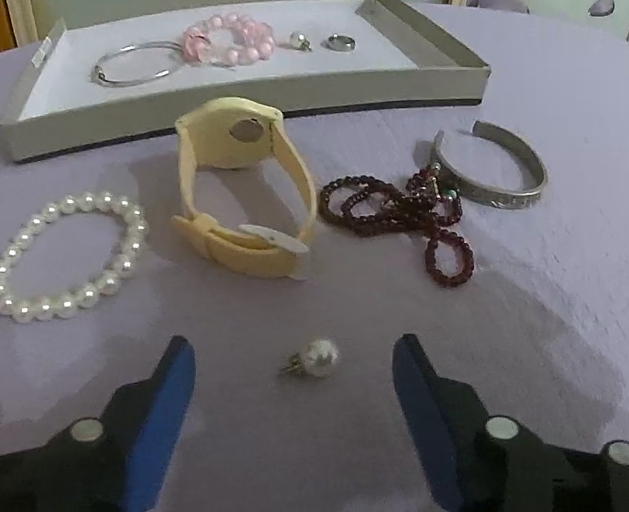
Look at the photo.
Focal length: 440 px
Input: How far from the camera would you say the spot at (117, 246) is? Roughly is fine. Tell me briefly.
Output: Estimated at 168 mm.
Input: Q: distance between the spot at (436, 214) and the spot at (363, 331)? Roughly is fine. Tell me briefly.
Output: Approximately 68 mm.
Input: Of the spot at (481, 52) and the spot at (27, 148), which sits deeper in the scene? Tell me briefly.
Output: The spot at (481, 52) is further away.
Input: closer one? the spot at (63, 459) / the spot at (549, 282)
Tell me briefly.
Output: Pretty sure it's the spot at (63, 459).
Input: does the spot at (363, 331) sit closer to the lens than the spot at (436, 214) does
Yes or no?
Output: yes
